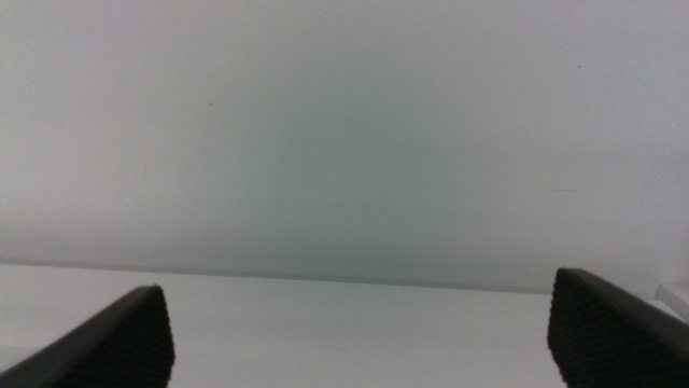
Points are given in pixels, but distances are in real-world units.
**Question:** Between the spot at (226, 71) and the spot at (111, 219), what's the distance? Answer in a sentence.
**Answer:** As the crow flies, the spot at (226, 71) to the spot at (111, 219) is 10.5 in.

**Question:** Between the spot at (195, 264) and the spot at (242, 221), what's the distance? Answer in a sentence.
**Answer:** As the crow flies, the spot at (195, 264) to the spot at (242, 221) is 3.9 in.

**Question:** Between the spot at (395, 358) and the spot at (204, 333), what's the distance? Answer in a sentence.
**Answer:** As the crow flies, the spot at (395, 358) to the spot at (204, 333) is 7.9 in.

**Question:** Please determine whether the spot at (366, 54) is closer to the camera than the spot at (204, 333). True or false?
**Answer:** False

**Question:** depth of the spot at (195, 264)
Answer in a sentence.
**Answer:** From the lens, the spot at (195, 264) is about 27.9 in away.

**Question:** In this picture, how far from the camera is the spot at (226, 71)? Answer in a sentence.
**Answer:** Seen from the camera, the spot at (226, 71) lies at a depth of 24.8 in.

